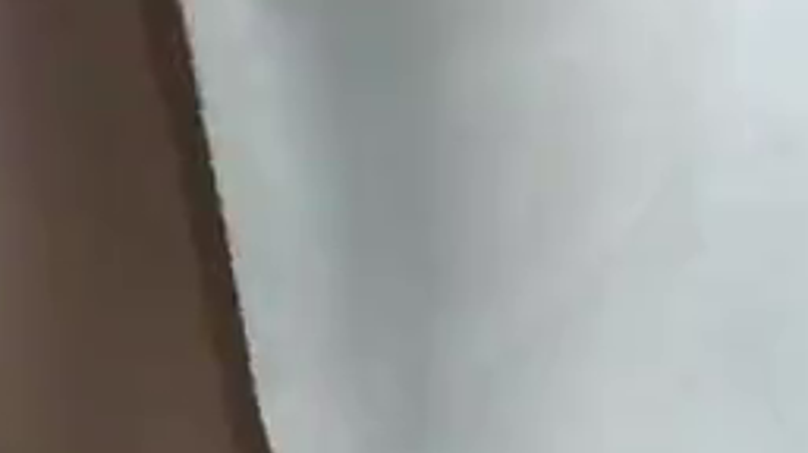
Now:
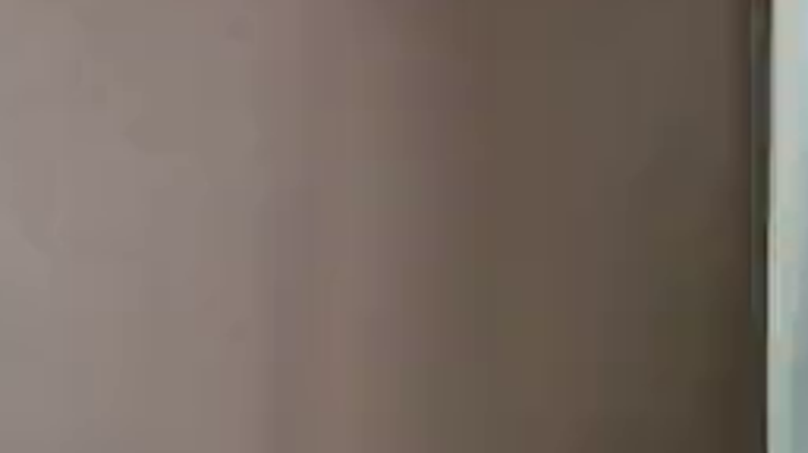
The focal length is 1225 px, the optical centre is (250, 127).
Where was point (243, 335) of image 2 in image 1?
out of view
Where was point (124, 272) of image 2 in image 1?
out of view
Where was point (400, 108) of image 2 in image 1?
out of view
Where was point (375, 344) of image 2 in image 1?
out of view
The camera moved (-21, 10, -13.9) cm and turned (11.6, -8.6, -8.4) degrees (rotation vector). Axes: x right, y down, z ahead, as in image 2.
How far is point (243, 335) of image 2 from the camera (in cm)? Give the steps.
Match in image 1: out of view, so can't triangulate
Depth by eye: about 64.4 cm
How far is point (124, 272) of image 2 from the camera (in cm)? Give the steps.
Match in image 1: out of view, so can't triangulate
Depth by eye: about 63.7 cm
